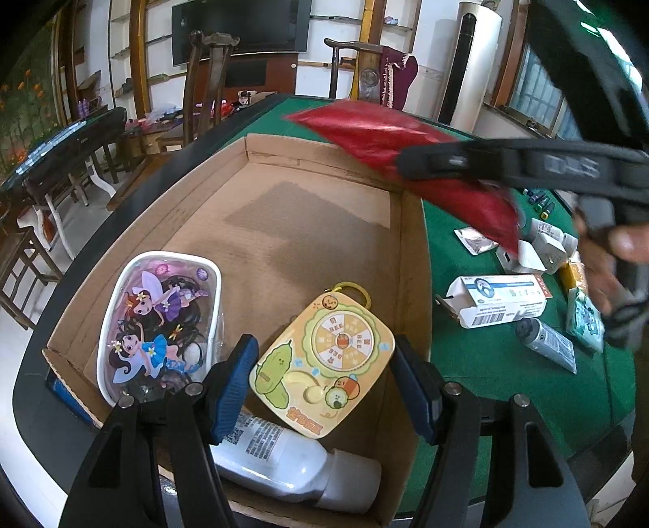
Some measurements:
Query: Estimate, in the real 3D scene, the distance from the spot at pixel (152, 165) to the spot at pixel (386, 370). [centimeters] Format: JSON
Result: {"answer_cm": 119.4}
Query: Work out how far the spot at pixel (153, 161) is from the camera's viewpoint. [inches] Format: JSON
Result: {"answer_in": 34.0}
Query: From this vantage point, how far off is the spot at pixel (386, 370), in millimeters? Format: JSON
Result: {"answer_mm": 137}
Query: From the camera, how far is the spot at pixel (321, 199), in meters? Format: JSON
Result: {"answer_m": 0.242}
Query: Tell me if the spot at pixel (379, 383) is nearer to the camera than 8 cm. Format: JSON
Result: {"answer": false}
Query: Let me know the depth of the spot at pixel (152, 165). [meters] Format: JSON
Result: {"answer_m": 0.841}
